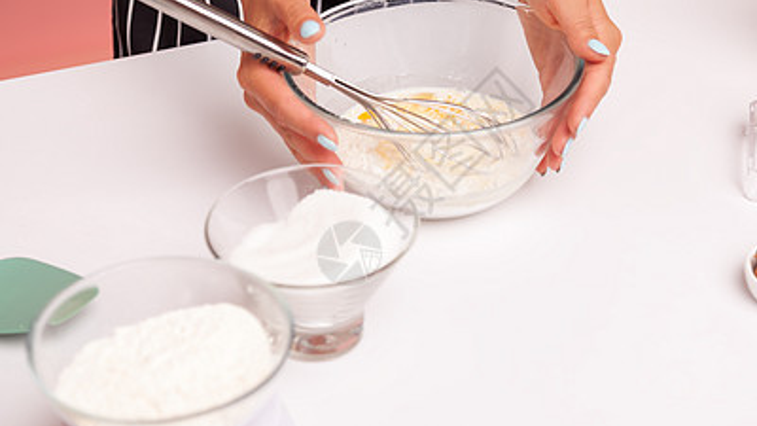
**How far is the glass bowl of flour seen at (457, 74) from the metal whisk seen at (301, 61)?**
Roughly 0.17m

